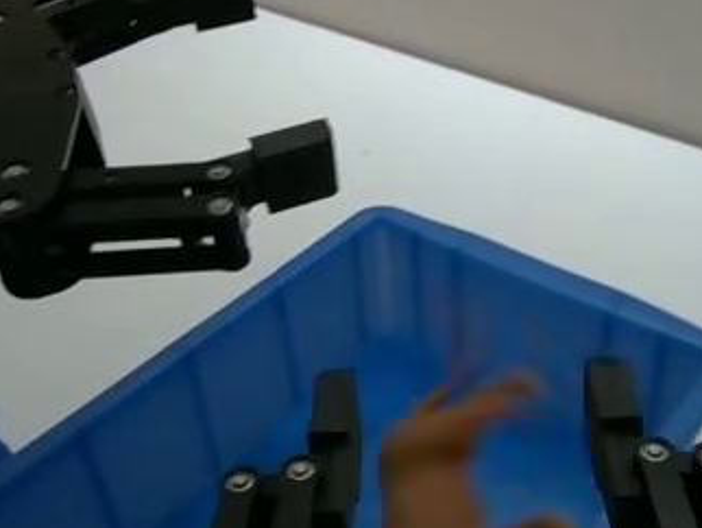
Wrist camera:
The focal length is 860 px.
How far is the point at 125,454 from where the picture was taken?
326 mm
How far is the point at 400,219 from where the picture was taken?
387 mm
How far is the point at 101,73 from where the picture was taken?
700 mm
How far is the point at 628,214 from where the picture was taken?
494 mm
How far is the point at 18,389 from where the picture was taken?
430 mm
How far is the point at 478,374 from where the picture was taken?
399 mm
